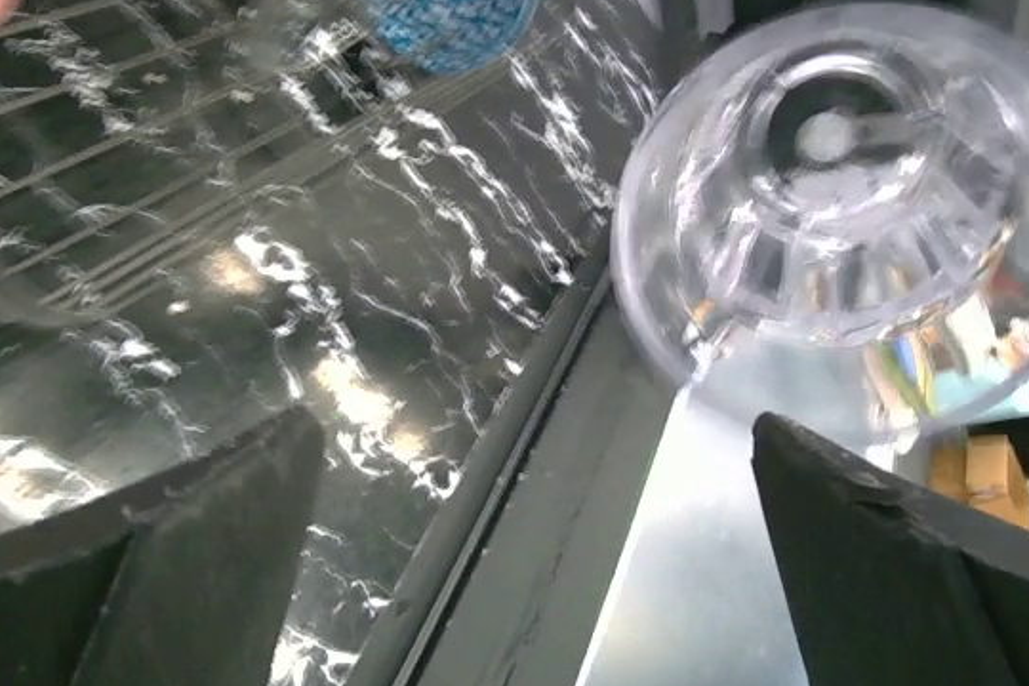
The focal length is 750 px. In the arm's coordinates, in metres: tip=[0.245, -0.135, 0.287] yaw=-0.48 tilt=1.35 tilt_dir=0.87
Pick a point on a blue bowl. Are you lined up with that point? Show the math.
Blue bowl: pixel (460, 14)
Spot straight below the gripper: (105, 537)
Offset right in the image ≈ 0.126 m
Offset up in the image ≈ 0.358 m
Image right, in the arm's axes = (cos(yaw), sin(yaw)) = (cos(-0.48), sin(-0.48)) = (0.887, -0.462)
Image up, in the arm's axes = (-sin(yaw), cos(yaw)) = (0.462, 0.887)
Move = offset right · image right + offset up · image up = 0.126 · (0.887, -0.462) + 0.358 · (0.462, 0.887) = (0.277, 0.259) m
Goal = tip + move = (0.245, -0.135) + (0.277, 0.259) = (0.522, 0.124) m
Distance to move = √(0.277² + 0.259²) = 0.379 m
Lined up (within 0.02 m)? 0.379 ≥ 0.02, so no
